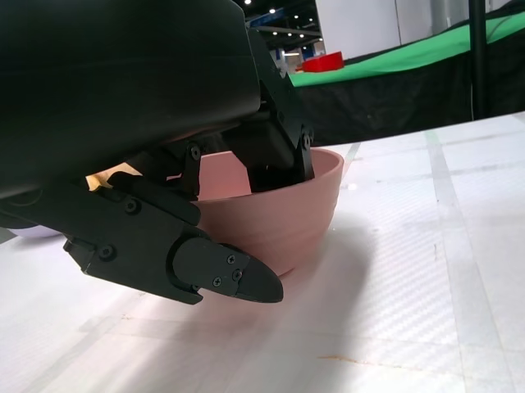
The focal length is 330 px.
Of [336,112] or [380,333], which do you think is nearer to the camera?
[380,333]

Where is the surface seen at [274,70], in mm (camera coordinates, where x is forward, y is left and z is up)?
(117, -3, 45)

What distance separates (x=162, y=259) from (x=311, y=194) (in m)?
0.07

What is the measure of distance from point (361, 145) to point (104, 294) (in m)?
0.33

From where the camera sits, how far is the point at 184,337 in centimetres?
14.9

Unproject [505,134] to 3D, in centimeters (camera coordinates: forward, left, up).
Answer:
(30.8, -22.8, 6.0)

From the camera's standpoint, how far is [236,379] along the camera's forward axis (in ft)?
0.39

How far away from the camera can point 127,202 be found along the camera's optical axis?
8.6 cm

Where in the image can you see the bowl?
(279, 213)

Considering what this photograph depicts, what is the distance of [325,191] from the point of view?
14.1cm

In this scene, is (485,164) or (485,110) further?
(485,110)

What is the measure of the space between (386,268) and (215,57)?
128mm

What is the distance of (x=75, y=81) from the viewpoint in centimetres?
5.9

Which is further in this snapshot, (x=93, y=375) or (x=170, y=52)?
(x=93, y=375)

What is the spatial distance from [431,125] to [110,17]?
72.9 centimetres

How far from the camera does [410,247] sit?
0.17m

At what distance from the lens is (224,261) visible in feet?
0.35

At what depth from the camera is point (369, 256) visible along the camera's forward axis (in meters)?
0.17
